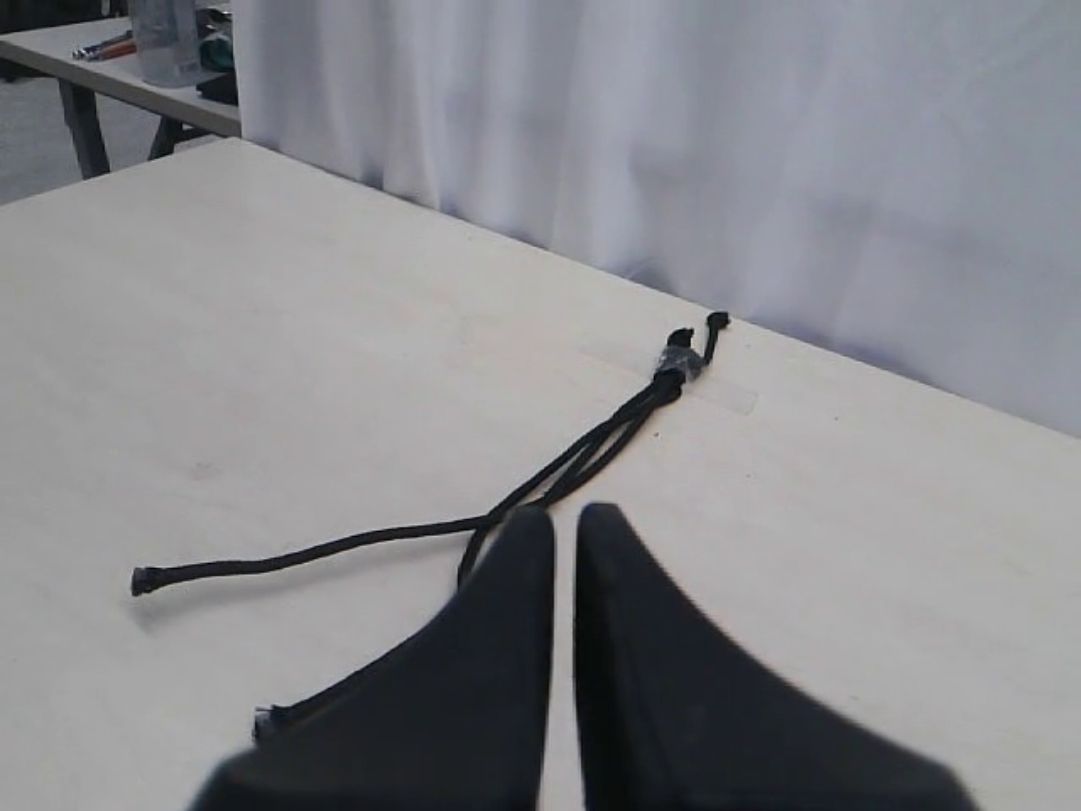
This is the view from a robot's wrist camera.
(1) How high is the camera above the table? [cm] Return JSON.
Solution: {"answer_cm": 34.0}
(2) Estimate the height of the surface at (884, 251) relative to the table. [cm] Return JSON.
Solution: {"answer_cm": 9.2}
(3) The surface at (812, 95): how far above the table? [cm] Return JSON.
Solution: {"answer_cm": 19.0}
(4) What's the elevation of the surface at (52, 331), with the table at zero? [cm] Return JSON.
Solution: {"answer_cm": 0.0}
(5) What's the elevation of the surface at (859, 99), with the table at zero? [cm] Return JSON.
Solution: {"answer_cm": 19.5}
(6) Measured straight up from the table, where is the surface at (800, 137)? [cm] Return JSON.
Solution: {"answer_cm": 15.9}
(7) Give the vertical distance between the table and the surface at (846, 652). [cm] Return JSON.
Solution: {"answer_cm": 0.0}
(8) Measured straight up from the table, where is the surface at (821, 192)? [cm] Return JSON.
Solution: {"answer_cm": 12.3}
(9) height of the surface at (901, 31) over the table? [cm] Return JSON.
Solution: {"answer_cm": 24.2}
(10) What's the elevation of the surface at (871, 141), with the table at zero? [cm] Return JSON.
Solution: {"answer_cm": 16.8}
